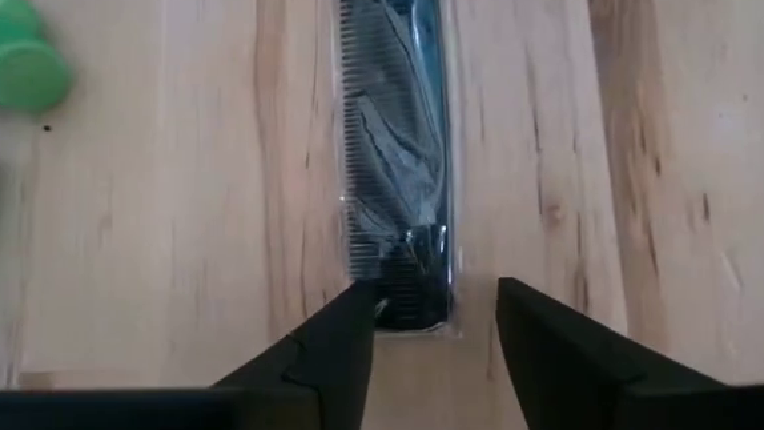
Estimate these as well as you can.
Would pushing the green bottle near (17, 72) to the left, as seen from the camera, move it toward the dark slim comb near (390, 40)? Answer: no
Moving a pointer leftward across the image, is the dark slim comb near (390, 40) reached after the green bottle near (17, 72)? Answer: no
